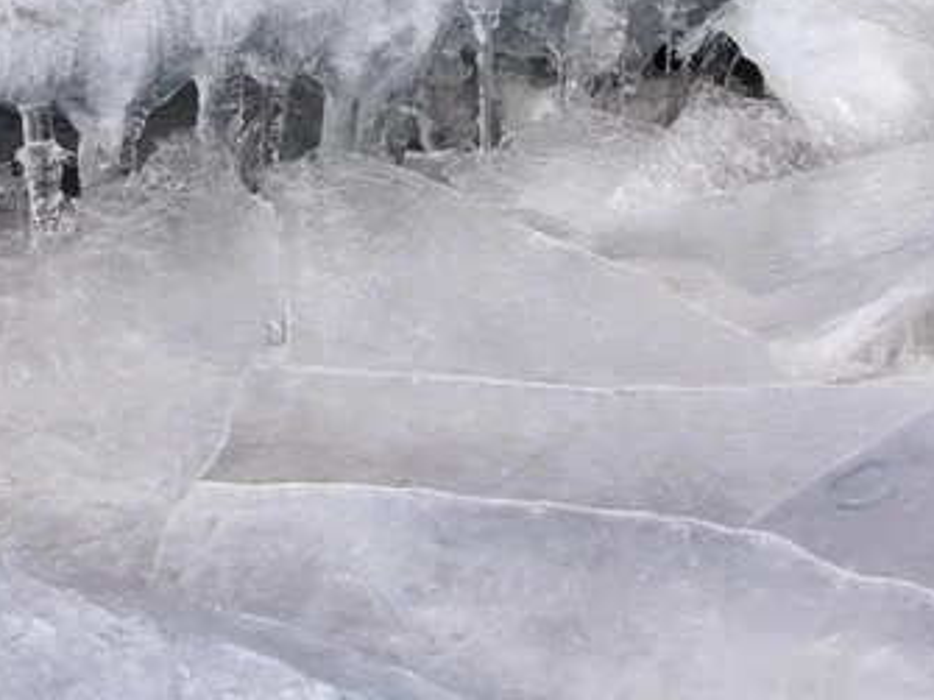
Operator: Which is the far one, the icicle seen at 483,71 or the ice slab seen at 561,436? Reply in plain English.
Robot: Between the icicle seen at 483,71 and the ice slab seen at 561,436, the one lying at greater depth is the icicle.
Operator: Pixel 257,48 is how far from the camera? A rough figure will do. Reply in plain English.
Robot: The camera sees pixel 257,48 at a depth of 2.2 metres.
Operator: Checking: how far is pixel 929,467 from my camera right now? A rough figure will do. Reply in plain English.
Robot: Pixel 929,467 lies at roughly 1.8 metres from the camera.
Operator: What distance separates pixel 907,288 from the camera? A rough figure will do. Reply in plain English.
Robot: Along the camera's viewing axis, pixel 907,288 is 2.0 metres out.
